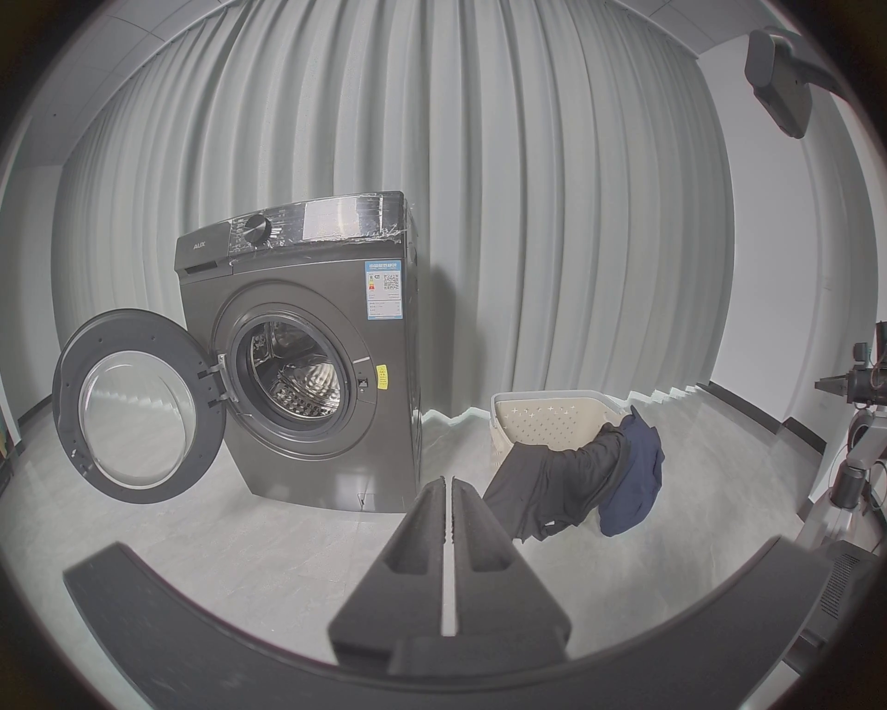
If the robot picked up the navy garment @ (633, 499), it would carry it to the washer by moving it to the left in the frame.
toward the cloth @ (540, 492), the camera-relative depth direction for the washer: closer
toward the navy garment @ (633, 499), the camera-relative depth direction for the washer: closer
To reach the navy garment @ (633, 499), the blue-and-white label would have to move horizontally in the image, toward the right.
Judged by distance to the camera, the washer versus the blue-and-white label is farther.
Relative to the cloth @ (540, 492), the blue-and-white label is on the left in the image.
